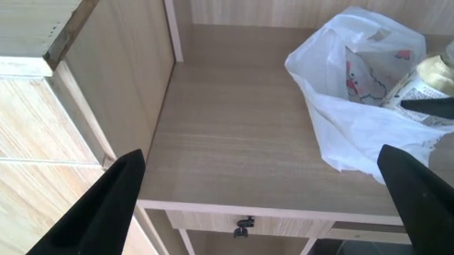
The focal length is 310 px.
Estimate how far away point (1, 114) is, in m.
0.294
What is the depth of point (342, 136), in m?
0.460
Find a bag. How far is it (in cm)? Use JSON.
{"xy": [361, 53], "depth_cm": 61.3}
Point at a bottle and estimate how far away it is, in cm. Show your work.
Pixel: (435, 81)
Edges: (420, 63), (450, 96)
Apparent size = √((450 - 420)² + (96 - 63)²) = 45 px
Actual size ≈ 5.8 cm
Distance = focal length × actual size / apparent size = 310 × 5.8 / 45 = 40.0 cm
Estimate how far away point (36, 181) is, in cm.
40.5
